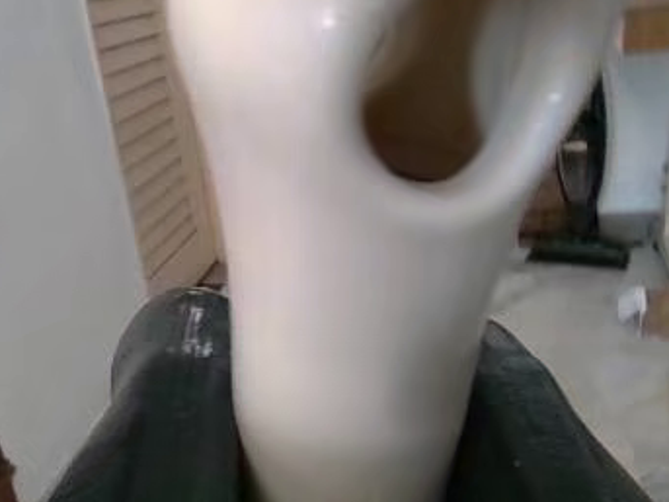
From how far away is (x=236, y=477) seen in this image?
6.3 cm

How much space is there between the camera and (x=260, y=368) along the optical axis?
63 mm

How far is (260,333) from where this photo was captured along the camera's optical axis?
0.202 ft

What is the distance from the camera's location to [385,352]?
0.197 feet

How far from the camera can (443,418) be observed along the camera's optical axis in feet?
0.218

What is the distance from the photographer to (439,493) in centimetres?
7.3

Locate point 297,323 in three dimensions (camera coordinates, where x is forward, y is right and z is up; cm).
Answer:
(5.9, -0.3, -0.5)

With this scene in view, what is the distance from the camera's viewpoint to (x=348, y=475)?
6.6cm

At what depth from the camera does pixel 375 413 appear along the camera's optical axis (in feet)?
0.205

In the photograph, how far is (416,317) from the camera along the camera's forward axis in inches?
2.33
